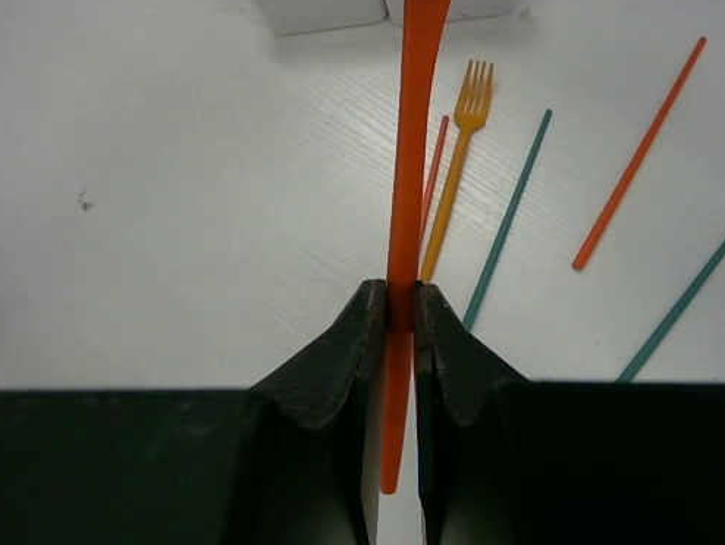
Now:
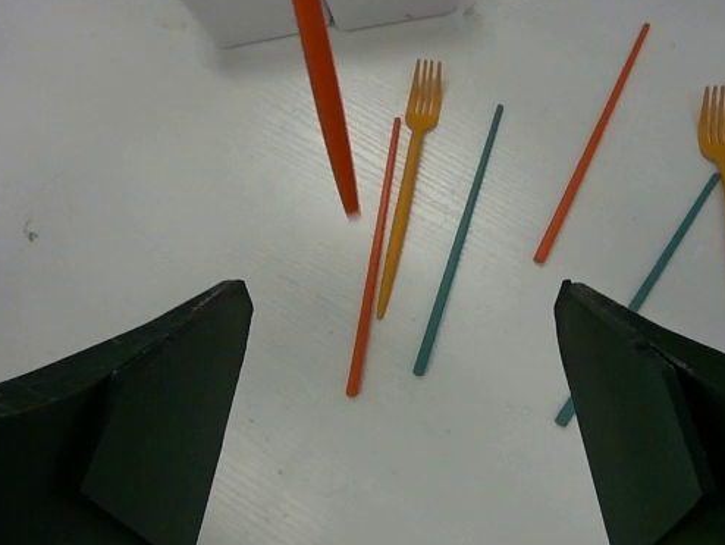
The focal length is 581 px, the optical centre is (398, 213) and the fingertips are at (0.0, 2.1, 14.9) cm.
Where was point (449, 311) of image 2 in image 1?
[484, 309]
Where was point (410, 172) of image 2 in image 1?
[455, 170]
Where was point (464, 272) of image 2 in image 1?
[502, 272]
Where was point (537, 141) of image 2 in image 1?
[584, 148]
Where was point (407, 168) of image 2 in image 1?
[452, 166]
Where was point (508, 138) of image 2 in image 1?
[555, 143]
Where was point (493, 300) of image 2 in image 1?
[529, 302]
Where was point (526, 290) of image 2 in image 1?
[562, 295]
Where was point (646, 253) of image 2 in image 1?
[686, 267]
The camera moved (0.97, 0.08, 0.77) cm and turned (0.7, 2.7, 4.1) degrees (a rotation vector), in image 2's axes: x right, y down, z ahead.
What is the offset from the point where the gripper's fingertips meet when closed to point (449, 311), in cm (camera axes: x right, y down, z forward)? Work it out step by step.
Match in image 1: (484, 309)
Lens distortion: small
With the camera's turn undone = (484, 309) rotated by (-0.7, -2.7, -4.1) degrees = (463, 310)
Disparity in x = 463 - 449 = 14 px
Pixels from centre = 463 - 398 = 65 px
Depth = (focal length · move right - pixels from centre · move ahead) / disparity = (581 · 0.97 - 65 · 0.77) / 14 = (563.57 - 50.05) / 14 = 513.52 / 14 = 36.7 cm
Right of the camera = (x - centre x) · depth / focal length = (449 - 398) · 36.7 / 581 = 3.2 cm
Down from the camera = (y - centre y) · depth / focal length = (311 - 213) · 36.7 / 581 = 6.2 cm
From the fingertips = (right, down, depth) - fingertips = (3.2, 6.2, 36.7) - (0.0, 2.1, 14.9) = (3.2, 4.1, 21.8) cm
Between the fingers? no
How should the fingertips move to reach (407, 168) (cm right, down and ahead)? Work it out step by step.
Match in image 1: (452, 166)
Lens distortion: small
With the camera's turn undone = (452, 166) rotated by (-0.7, -2.7, -4.1) degrees = (421, 171)
Disparity in x = 421 - 407 = 14 px
Pixels from centre = 421 - 398 = 23 px
Depth = (focal length · move right - pixels from centre · move ahead) / disparity = (581 · 0.97 - 23 · 0.77) / 14 = (563.57 - 17.71) / 14 = 545.86 / 14 = 39.0 cm
Right of the camera = (x - centre x) · depth / focal length = (407 - 398) · 39.0 / 581 = 0.6 cm
Down from the camera = (y - centre y) · depth / focal length = (168 - 213) · 39.0 / 581 = -3.0 cm
From the fingertips = (right, down, depth) - fingertips = (0.6, -3.0, 39.0) - (0.0, 2.1, 14.9) = (0.6, -5.1, 24.1) cm
Between the fingers? no
